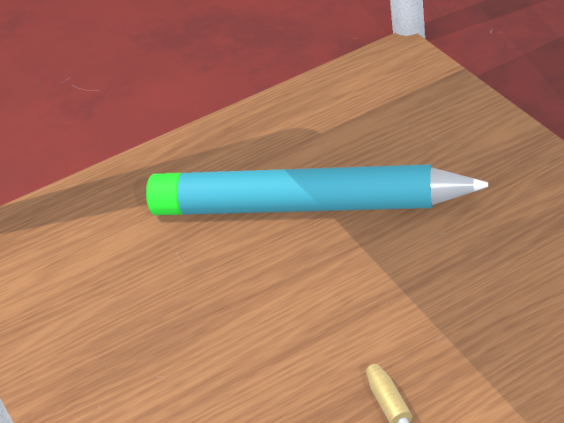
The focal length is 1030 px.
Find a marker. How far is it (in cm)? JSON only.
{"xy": [305, 189], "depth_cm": 42.2}
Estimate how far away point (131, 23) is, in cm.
58.5
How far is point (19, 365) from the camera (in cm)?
39.4
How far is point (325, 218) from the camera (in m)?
0.43
